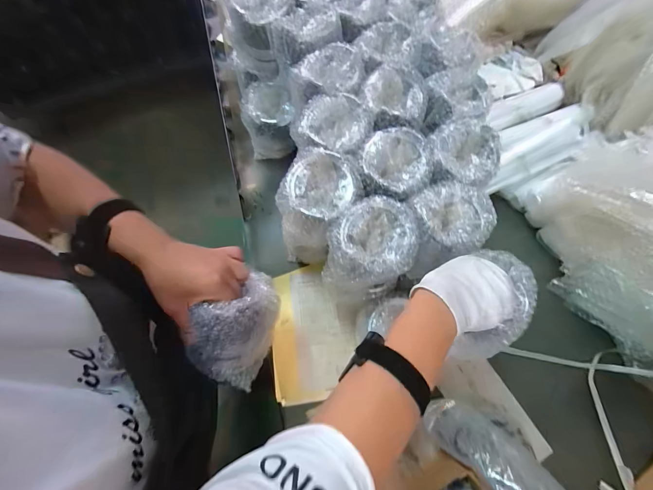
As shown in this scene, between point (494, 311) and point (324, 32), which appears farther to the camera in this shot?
point (324, 32)

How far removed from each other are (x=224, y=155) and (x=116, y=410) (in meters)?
1.818

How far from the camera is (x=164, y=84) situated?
155.8cm

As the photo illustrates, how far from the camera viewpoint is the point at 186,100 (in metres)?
1.616

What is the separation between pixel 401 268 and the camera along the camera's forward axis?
15.11 inches

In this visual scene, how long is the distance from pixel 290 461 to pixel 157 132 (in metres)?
1.896

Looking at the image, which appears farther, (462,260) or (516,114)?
(516,114)

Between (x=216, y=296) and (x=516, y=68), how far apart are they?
34.35 inches

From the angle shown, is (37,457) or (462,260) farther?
(462,260)

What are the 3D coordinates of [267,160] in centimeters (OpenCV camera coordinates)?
(-13.1, -18.7, 66.7)

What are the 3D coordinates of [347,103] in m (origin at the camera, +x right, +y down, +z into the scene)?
(0.032, -0.219, 0.466)

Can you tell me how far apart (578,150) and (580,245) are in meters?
0.220

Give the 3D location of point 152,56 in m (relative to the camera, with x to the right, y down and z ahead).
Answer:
(-0.844, -0.915, 1.458)

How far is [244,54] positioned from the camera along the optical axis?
0.631 metres

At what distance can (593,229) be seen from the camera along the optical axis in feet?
1.623

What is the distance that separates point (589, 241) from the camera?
0.507 metres

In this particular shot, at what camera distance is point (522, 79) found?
73.0 centimetres

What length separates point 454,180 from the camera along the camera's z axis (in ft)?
1.437

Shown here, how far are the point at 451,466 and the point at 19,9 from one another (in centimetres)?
201.2

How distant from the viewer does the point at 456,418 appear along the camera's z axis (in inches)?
18.36

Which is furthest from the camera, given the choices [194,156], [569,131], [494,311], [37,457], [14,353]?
[194,156]

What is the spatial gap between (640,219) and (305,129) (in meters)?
0.491

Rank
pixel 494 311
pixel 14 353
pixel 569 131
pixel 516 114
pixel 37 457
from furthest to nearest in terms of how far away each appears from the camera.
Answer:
1. pixel 516 114
2. pixel 569 131
3. pixel 494 311
4. pixel 14 353
5. pixel 37 457
